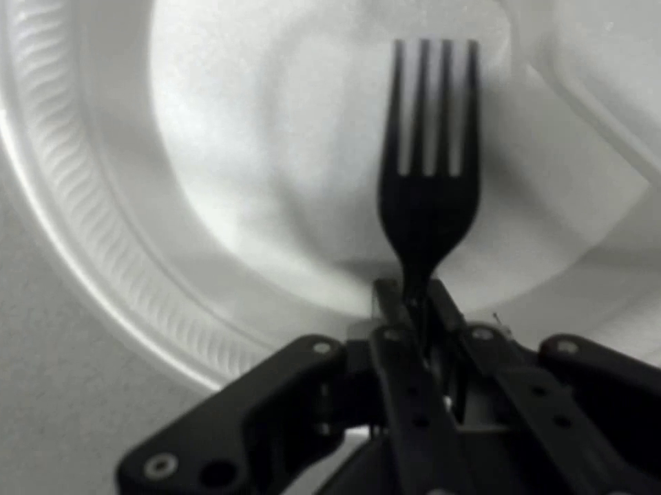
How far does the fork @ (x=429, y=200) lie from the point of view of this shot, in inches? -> ~6.1 inches
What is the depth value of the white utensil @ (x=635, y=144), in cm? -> ~15.5 centimeters
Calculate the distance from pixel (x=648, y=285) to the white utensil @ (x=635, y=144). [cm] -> ~4.4 centimeters
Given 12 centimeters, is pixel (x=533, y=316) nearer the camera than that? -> No
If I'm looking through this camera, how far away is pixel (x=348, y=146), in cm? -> ~15.6 centimeters
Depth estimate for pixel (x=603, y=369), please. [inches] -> ~4.5 inches
